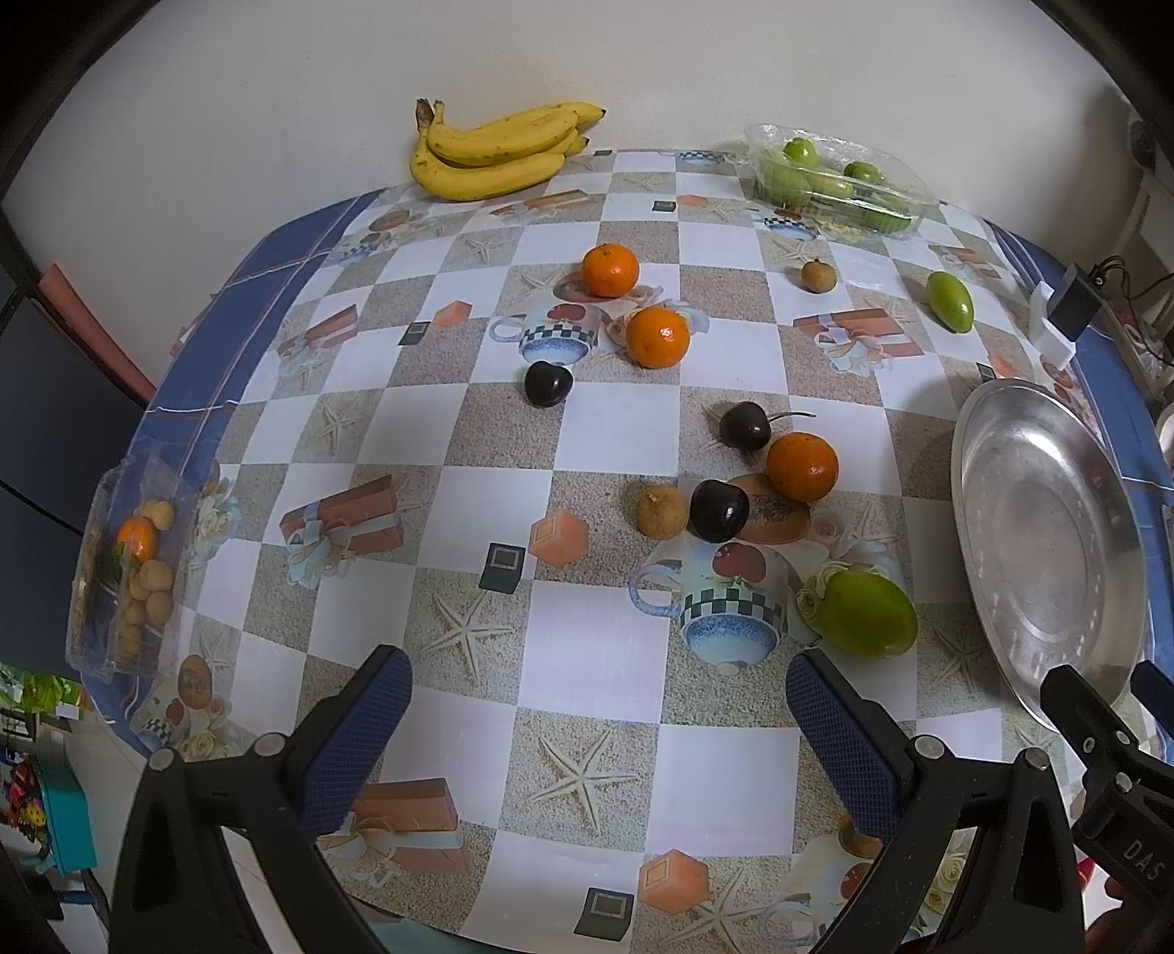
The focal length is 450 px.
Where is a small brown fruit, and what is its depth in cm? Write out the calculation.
Location: (662, 511)
Edge pixels: (662, 485), (662, 539)
Size in pixels = 539 - 485 = 54 px
Real size: about 2.5 cm
Distance = focal length * real size / size in pixels = 450 * 2.5 / 54 = 20.8 cm
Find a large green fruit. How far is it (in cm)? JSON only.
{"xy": [797, 153], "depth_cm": 32.1}
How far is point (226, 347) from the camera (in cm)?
35.8
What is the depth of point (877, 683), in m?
0.180
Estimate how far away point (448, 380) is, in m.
0.280
